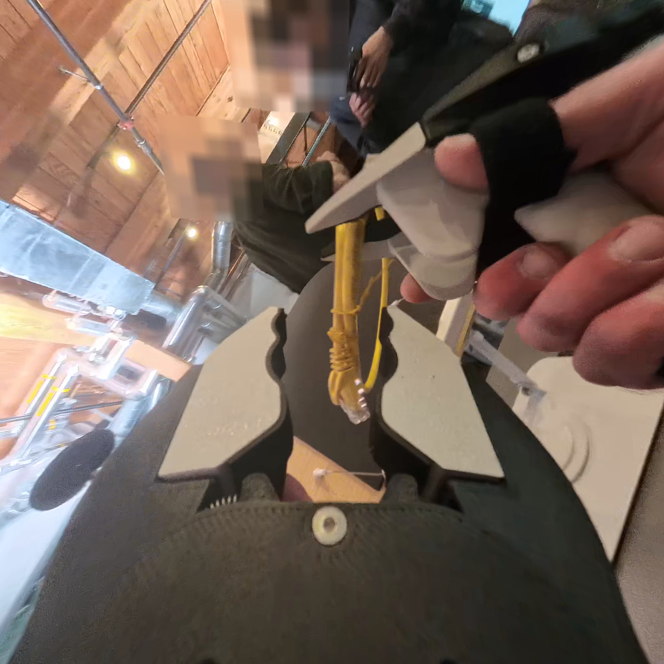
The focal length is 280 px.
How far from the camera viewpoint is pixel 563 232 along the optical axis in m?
0.103

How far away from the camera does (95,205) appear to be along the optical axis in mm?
2486

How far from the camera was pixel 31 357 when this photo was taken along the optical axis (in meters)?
2.589

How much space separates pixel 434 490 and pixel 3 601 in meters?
4.165

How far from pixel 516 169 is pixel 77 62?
2392 millimetres

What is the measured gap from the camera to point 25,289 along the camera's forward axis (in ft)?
6.808

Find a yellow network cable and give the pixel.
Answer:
[344,323]

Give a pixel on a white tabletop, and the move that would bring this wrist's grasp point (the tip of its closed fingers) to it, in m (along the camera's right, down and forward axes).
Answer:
[592, 467], offset (0.240, 0.135, 0.114)

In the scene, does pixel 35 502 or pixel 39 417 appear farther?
pixel 39 417

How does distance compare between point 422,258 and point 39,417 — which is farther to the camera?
point 39,417

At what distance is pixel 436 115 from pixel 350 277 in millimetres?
71

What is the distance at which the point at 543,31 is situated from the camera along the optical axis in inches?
3.63

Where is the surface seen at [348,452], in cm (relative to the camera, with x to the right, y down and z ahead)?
(1.6, 12.2, 28.3)

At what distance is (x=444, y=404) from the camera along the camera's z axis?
0.077m

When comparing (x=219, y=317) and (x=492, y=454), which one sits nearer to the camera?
(x=492, y=454)

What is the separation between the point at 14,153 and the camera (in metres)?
1.559

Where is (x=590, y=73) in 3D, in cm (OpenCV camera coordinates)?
(8.5, -8.5, 9.1)

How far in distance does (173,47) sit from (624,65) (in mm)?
3643

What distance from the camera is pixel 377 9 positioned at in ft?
3.197
